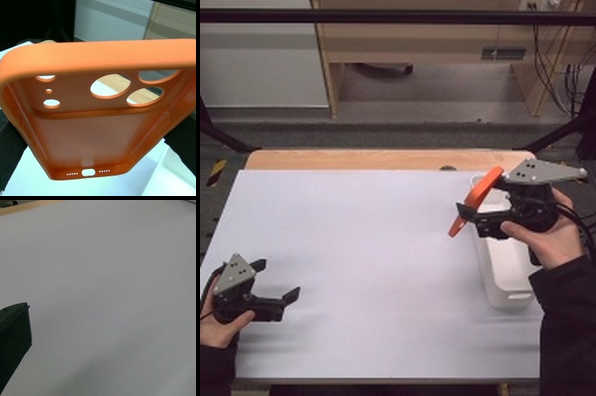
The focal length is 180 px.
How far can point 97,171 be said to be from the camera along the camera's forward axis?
17.2 centimetres

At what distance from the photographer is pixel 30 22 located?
4.177 ft

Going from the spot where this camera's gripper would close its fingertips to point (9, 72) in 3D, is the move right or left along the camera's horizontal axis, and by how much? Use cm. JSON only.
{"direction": "left", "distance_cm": 2.2}

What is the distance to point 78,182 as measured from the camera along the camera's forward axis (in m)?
0.303

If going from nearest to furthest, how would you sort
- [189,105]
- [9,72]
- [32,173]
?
[9,72] → [189,105] → [32,173]

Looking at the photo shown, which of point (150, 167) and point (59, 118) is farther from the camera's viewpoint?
point (150, 167)

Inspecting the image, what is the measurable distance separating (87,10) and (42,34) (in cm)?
46.2

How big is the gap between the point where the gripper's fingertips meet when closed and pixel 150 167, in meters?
0.278

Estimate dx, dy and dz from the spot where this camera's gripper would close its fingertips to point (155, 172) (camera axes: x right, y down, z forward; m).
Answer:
(0.104, 0.125, 0.213)

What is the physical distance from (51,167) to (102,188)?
0.593ft

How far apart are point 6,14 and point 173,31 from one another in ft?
3.746

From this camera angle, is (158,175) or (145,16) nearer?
(158,175)

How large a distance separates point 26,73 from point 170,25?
4.750 ft

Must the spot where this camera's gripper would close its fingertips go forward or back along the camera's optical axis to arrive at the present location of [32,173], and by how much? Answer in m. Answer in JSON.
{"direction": "forward", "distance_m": 0.191}

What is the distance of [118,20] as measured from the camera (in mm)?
1467

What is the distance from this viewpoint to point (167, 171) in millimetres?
337

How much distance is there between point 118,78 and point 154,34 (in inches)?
39.26

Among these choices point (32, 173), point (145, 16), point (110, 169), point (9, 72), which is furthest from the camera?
point (145, 16)

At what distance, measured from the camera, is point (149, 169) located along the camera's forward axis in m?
0.338

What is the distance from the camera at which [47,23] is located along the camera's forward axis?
4.637 feet

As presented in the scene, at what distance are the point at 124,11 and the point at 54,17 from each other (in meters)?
0.569

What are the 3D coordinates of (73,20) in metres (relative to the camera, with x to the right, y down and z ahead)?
(-0.208, -0.669, 1.502)

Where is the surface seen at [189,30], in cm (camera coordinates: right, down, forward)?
(61.0, -45.1, 124.1)

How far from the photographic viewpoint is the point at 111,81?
1.804 feet

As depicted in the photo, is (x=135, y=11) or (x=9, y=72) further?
(x=135, y=11)

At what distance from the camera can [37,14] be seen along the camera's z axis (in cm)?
129.0

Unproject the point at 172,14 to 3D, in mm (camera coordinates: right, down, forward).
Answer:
(504, -569, 1251)
